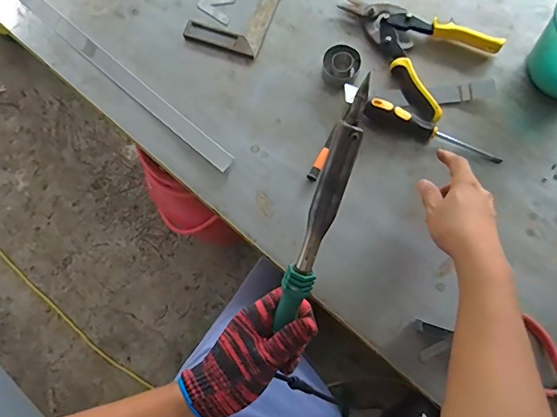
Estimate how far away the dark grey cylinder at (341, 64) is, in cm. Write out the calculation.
Edges: (340, 44), (340, 89)
Actual span across the view: about 6.4 cm
Apparent span = 89 - 44 = 45 px
Focal length: about 450 px
Distance from the camera = focal length * actual span / apparent span = 450 * 6.4 / 45 = 64.0 cm
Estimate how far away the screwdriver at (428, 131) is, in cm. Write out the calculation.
Edges: (365, 109), (502, 161)
Actual span across the view: about 20.1 cm
Apparent span = sqrt((502 - 365)^2 + (161 - 109)^2) = 147 px
Distance from the camera = focal length * actual span / apparent span = 450 * 20.1 / 147 = 61.5 cm
